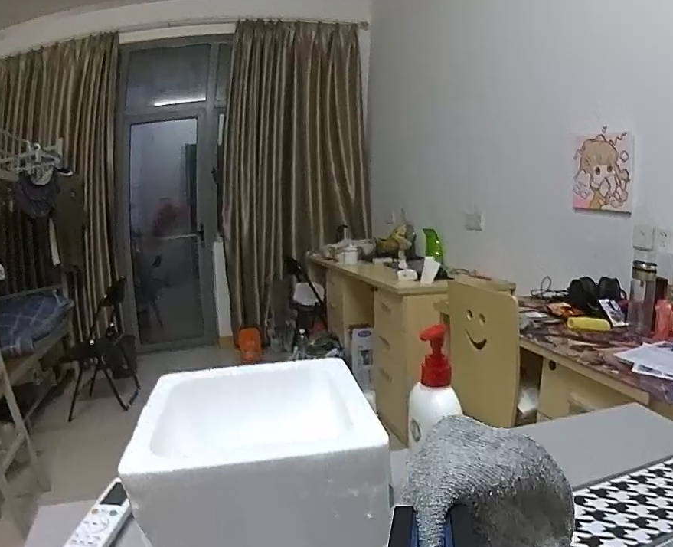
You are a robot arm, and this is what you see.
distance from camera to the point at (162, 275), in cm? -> 380.9
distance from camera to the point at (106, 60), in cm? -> 330.7
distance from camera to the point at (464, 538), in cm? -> 8.9
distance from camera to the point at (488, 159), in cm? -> 225.9
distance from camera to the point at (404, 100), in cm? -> 323.7
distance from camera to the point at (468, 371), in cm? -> 136.9
